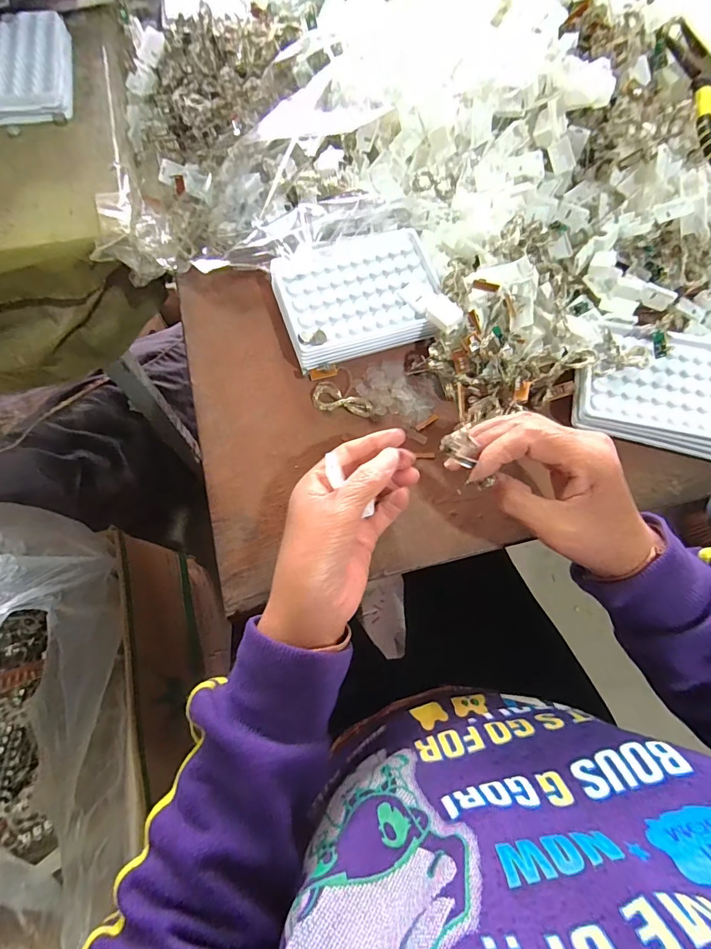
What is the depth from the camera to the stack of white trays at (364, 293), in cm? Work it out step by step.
Edges: (281, 317), (433, 274)
True size across the line of sight ~ 13.4 cm
Apparent size = sqrt((433 - 281)**2 + (317 - 274)**2) = 158 px
Focal length ~ 440 px
Distance = focal length * true size / apparent size = 440 * 13.4 / 158 = 37.3 cm
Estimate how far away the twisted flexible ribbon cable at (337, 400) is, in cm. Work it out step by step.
Edges: (312, 390), (372, 418)
True size across the line of sight ~ 5.4 cm
Apparent size = sqrt((372 - 312)**2 + (418 - 390)**2) = 66 px
Distance = focal length * true size / apparent size = 440 * 5.4 / 66 = 36.0 cm
